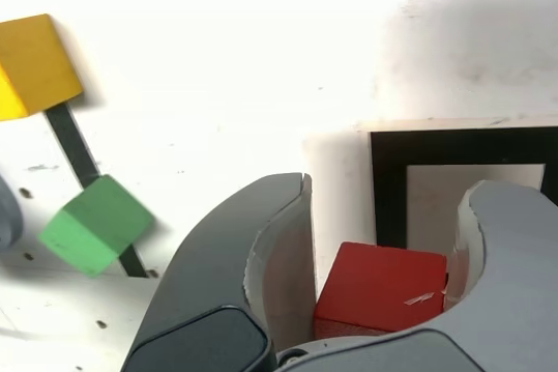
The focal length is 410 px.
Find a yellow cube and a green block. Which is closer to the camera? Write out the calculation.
Yellow cube: at (27, 72), depth: about 18.9 cm
Green block: at (103, 220), depth: about 23.4 cm
Compare the depths: 18.9 < 23.4
Closer: yellow cube
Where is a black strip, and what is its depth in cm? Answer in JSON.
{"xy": [59, 116], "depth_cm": 23.6}
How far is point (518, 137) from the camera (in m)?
0.18
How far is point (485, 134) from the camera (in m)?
0.18
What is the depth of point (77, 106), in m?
0.23
